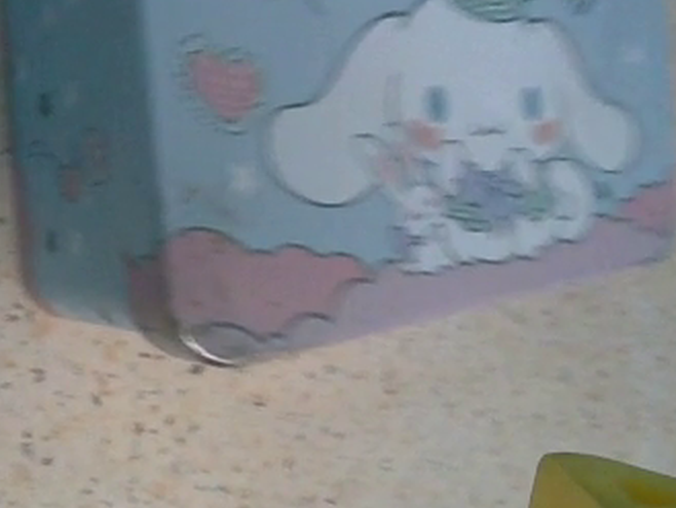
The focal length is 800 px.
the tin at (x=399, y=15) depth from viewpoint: 168mm
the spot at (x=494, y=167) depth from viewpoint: 190mm
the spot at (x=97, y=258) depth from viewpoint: 151mm
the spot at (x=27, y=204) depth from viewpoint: 181mm
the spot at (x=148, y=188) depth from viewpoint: 131mm
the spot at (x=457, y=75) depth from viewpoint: 181mm
